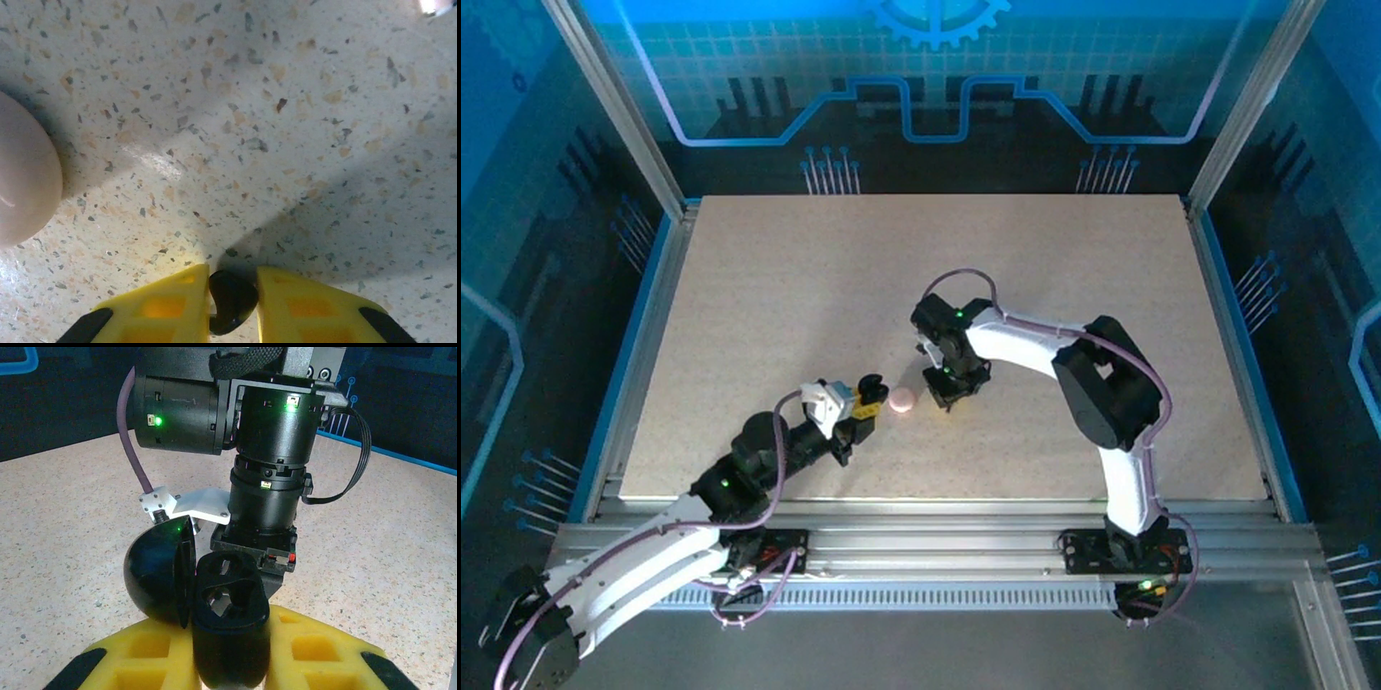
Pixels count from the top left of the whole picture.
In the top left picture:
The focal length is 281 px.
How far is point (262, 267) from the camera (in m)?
0.086
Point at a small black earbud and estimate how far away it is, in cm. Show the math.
Position in the image: (232, 302)
Edges: (232, 272), (234, 329)
Span in the image = sqrt((234 - 232)^2 + (329 - 272)^2) = 57 px
Physical span: about 1.7 cm
Distance = focal length * physical span / span in the image = 281 * 1.7 / 57 = 8.4 cm
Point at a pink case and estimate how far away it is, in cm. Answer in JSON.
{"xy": [25, 175], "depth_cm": 7.1}
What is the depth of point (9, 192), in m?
0.070
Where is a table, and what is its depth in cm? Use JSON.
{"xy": [300, 107], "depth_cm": 6.9}
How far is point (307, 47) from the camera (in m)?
0.064
